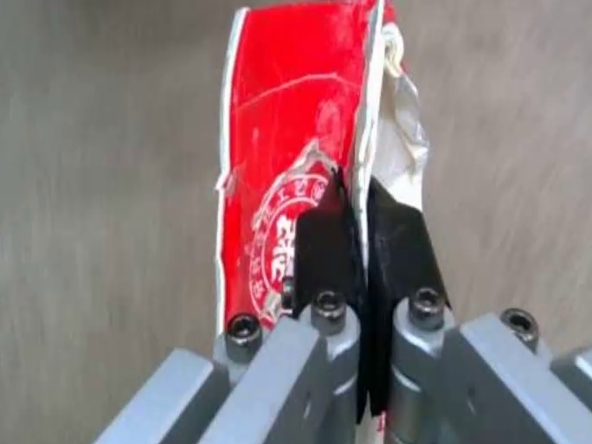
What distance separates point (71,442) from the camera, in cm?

26.8cm

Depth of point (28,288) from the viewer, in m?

0.301m

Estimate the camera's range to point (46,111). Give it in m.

0.361m

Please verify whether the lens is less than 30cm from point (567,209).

No

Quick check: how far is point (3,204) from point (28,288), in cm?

5.9cm

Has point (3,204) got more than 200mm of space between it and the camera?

Yes

